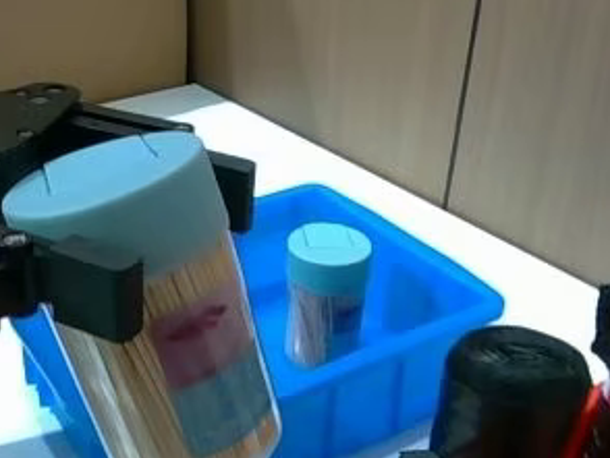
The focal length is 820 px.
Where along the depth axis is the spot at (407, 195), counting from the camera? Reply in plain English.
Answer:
The depth is 742mm.
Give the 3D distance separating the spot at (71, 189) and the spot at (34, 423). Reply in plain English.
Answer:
Close to 310mm.
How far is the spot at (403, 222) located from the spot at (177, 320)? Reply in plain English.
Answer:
My estimate is 533mm.
